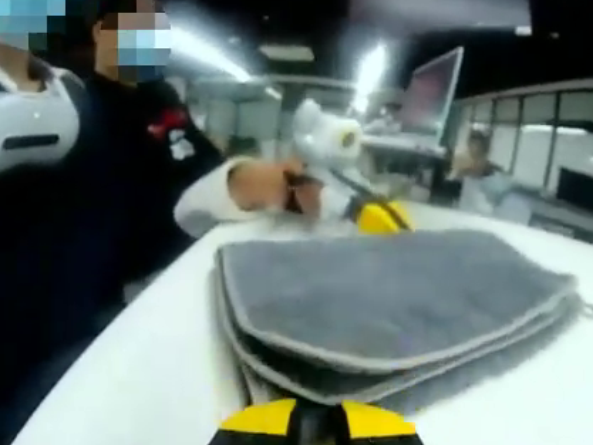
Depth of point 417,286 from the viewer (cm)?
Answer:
The depth is 16.9 cm.
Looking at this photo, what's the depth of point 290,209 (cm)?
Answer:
45.4 cm.
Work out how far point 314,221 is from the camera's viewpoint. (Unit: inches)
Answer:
Somewhere near 16.5 in.
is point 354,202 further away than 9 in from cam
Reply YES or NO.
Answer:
YES.
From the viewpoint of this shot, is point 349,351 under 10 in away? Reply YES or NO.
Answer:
YES.
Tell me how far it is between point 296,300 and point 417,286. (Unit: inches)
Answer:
About 2.9 in, straight-line.
